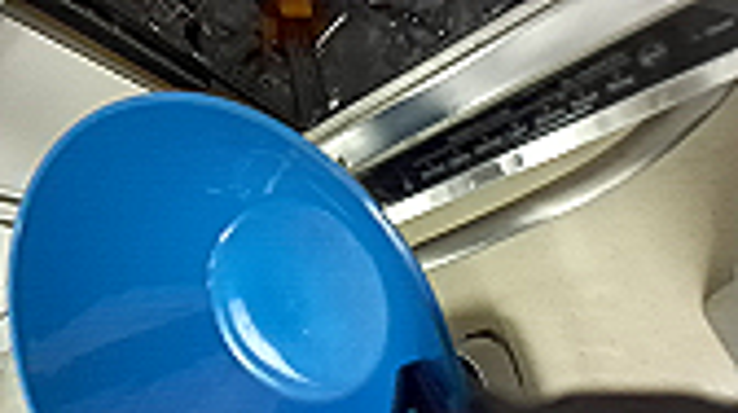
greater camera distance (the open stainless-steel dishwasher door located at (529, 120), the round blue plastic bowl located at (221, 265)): The open stainless-steel dishwasher door.
